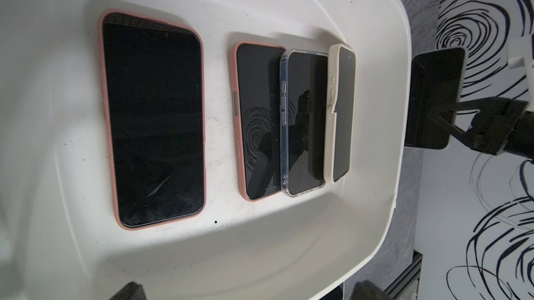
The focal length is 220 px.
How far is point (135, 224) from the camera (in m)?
0.18
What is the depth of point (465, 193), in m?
0.54
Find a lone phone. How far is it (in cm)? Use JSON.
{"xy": [153, 119], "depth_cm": 17.5}
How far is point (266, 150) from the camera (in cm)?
23.7
